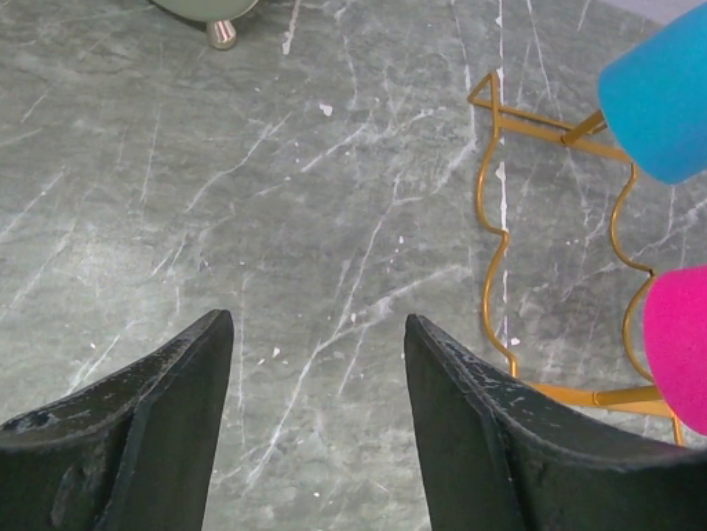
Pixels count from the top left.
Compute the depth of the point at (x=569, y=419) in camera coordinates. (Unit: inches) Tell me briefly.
I'd say 3.4 inches.
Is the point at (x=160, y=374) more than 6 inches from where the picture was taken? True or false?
false
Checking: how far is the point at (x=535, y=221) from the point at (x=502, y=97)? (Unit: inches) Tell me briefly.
About 5.4 inches.
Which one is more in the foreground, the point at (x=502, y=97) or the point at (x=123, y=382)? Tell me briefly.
Looks like the point at (x=123, y=382).
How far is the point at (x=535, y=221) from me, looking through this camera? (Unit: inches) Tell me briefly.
The depth is 20.2 inches.
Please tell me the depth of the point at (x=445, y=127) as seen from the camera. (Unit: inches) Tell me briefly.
That's 20.3 inches.
